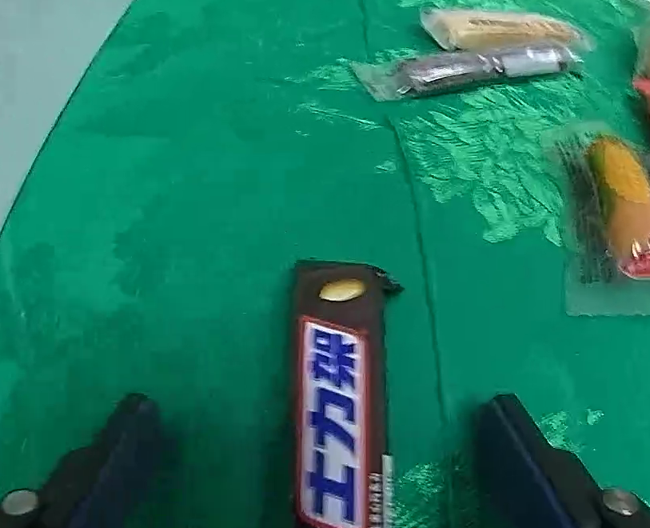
Input: Has the point at 343,302 got more than 6 centimetres of space between it and the camera? (Y/N)
Output: Y
Input: 8.1 centimetres: is the point at 302,301 farther than that from the camera? (Y/N)
Output: Y
Input: Give me the depth of the point at 1,286. Spell it out.
Output: fourteen centimetres
Input: Check whether the point at 252,160 lies at a greater depth than the point at 411,488. (Y/N)
Output: Y
Input: Work out how far the point at 57,313 is from the camera's viewpoint. Spell it out.
Output: fourteen centimetres
Input: Depth of the point at 153,441 from the viewer? Spell it out.
Output: eleven centimetres
Input: Judging from the image, how far is the point at 153,441 from the point at 302,301? Spell it out.
Output: five centimetres
